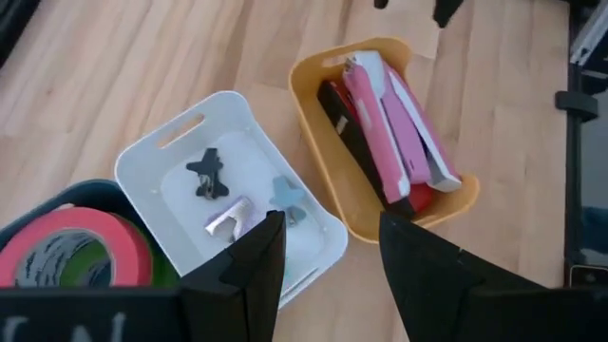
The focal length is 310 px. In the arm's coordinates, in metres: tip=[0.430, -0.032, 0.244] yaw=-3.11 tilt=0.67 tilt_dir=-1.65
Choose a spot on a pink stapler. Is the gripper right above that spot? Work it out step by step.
Pink stapler: pixel (387, 124)
Where the gripper would land: (297, 260)
Offset right in the image: about 0.085 m
Offset up in the image: about 0.127 m
Image right, in the arm's axes = (cos(yaw), sin(yaw)) = (cos(-3.11), sin(-3.11)) = (-1.000, -0.032)
Image up, in the arm's axes = (-sin(yaw), cos(yaw)) = (0.032, -1.000)
Move = offset right * image right + offset up * image up = 0.085 * (-1.000, -0.032) + 0.127 * (0.032, -1.000) = (-0.081, -0.130) m
Target = tip + move = (0.430, -0.032) + (-0.081, -0.130) = (0.349, -0.162) m
Length of the move = sqrt((-0.081)^2 + (-0.130)^2) = 0.153 m
Lined up (within 0.02 m)? 0.153 >= 0.02, so no
